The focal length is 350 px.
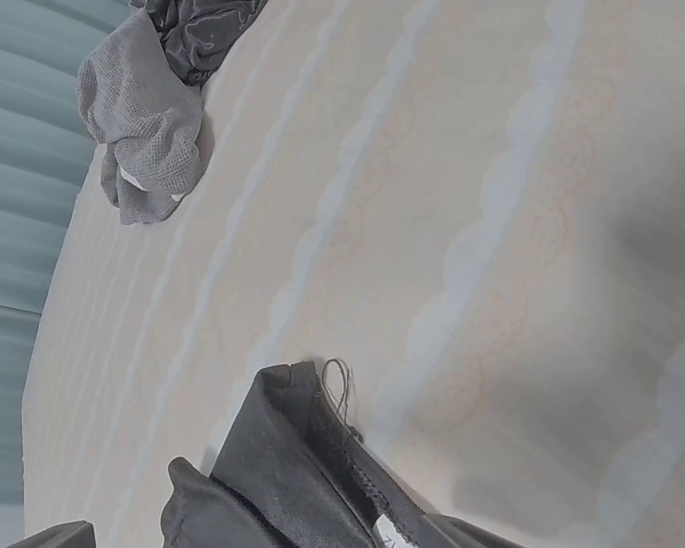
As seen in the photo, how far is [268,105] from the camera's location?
244mm

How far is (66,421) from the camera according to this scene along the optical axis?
15.96 inches

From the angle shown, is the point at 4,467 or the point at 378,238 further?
the point at 4,467

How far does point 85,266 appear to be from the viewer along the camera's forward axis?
0.544 meters

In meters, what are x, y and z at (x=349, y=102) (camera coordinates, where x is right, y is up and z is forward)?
(0.007, 0.092, 0.190)

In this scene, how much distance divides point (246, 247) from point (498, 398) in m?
0.158

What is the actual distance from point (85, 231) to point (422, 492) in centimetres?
81.3

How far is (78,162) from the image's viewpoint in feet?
3.664

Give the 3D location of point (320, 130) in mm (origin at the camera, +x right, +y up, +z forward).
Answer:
(-10, 79, 198)

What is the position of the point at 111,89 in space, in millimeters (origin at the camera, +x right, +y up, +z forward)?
(-196, 181, 269)

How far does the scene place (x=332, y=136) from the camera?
0.190 metres

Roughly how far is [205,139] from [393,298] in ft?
0.832

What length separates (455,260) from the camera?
128mm

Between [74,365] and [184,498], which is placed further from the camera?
[74,365]

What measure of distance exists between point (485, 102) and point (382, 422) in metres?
0.128

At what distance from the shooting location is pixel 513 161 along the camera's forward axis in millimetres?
125

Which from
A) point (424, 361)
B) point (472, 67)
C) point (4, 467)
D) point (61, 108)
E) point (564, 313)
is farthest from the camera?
point (4, 467)

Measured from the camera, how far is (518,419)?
98mm

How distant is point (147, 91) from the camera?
27.8cm

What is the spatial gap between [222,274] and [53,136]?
4.466ft

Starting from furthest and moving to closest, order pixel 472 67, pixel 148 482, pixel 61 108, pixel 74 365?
pixel 61 108, pixel 74 365, pixel 148 482, pixel 472 67

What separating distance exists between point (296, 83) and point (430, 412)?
21.6 centimetres

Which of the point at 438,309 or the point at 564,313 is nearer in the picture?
the point at 564,313
